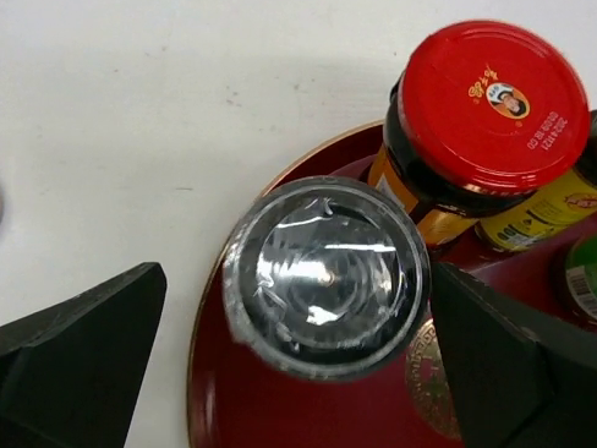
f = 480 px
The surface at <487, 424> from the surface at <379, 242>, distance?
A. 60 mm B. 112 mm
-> A. 60 mm
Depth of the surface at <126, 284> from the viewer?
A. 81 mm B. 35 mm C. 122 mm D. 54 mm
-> C. 122 mm
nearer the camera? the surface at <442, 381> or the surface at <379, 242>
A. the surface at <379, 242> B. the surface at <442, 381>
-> A. the surface at <379, 242>
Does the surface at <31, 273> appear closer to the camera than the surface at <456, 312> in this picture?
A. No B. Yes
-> A. No
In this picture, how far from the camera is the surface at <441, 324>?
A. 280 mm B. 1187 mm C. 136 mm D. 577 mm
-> C. 136 mm
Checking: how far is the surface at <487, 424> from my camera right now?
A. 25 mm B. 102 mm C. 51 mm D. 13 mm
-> B. 102 mm
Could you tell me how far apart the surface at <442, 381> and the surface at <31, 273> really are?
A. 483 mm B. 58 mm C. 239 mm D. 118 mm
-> C. 239 mm
